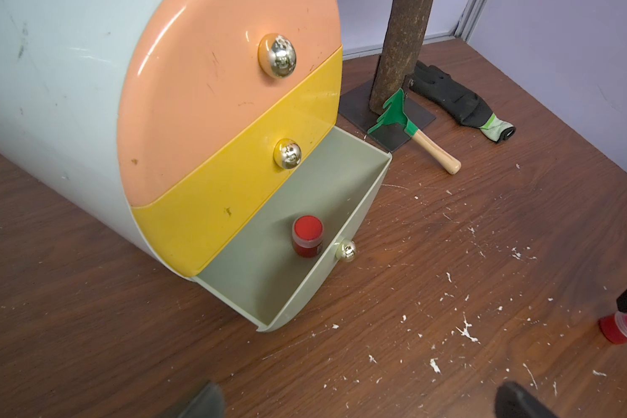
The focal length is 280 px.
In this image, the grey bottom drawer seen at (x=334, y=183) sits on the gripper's left.
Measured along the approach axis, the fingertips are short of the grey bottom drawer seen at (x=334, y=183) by 10.1 in.
